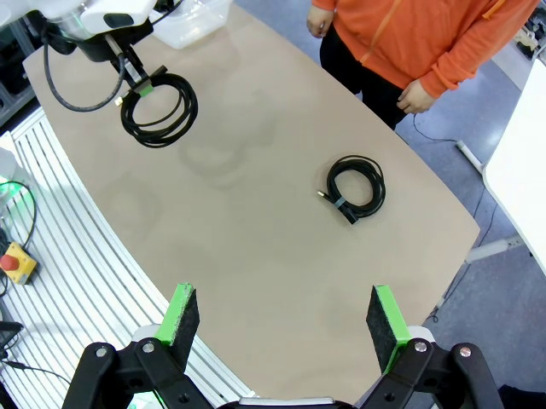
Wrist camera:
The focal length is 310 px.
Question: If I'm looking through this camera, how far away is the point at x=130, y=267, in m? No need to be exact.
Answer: about 0.64 m

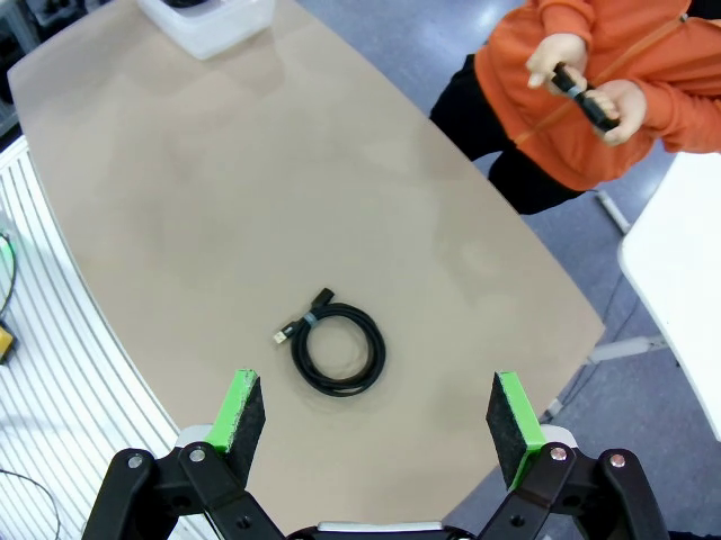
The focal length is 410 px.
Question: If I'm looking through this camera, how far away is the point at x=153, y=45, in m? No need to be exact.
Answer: about 0.63 m

